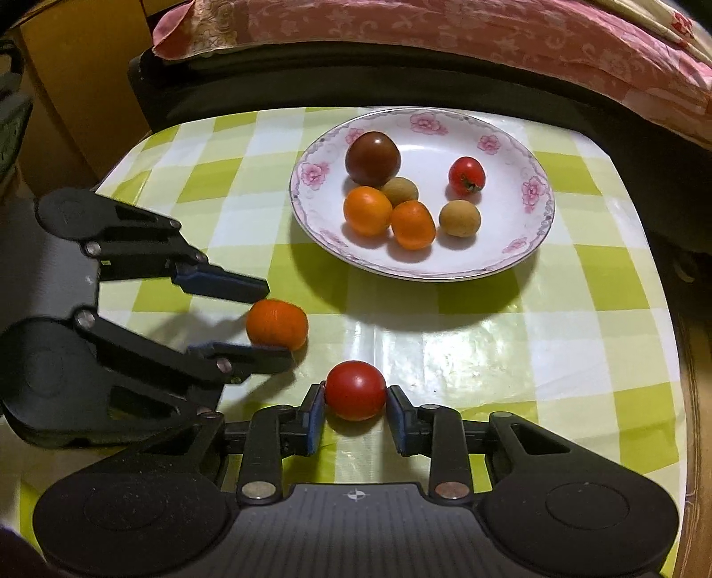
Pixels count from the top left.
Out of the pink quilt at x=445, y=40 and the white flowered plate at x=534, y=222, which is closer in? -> Of the pink quilt at x=445, y=40 and the white flowered plate at x=534, y=222, the camera is closer to the white flowered plate.
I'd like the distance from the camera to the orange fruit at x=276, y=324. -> In this image, the depth of the orange fruit at x=276, y=324 is roughly 16.6 cm.
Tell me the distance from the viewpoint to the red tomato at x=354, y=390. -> The picture puts the red tomato at x=354, y=390 at a depth of 13.6 cm.
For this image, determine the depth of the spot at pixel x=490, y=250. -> The spot at pixel x=490, y=250 sits 19.1 cm from the camera.
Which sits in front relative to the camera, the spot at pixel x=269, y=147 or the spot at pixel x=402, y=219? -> Depth-wise, of the spot at pixel x=269, y=147 and the spot at pixel x=402, y=219, the nearer is the spot at pixel x=402, y=219.
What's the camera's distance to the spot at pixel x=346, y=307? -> The spot at pixel x=346, y=307 sits 19.8 cm from the camera.
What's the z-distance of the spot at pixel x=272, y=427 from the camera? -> From the viewpoint of this photo, the spot at pixel x=272, y=427 is 8.7 cm away.
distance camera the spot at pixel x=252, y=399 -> The distance from the camera to the spot at pixel x=252, y=399 is 17.6 cm.
